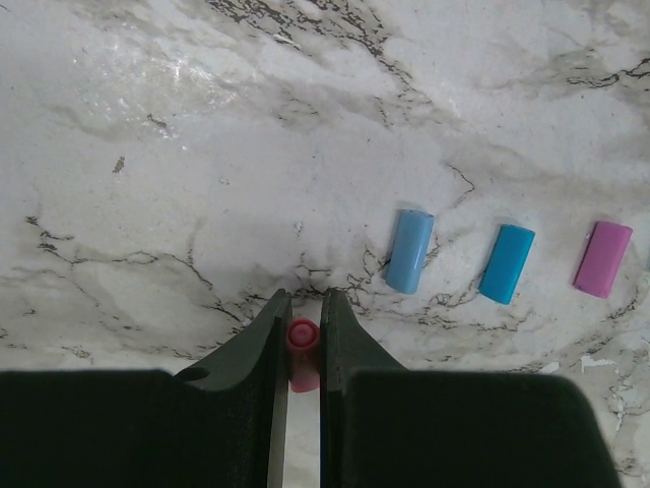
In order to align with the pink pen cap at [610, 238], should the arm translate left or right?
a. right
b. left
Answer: a
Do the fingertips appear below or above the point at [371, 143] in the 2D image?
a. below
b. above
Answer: a
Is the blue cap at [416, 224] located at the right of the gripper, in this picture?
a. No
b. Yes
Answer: b
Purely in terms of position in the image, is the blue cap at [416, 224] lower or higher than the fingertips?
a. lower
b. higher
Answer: b
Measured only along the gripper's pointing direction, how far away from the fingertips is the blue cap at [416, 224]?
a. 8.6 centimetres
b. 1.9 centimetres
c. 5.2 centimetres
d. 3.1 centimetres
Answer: b
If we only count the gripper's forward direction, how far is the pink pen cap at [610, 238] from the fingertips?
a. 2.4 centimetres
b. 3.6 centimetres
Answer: a
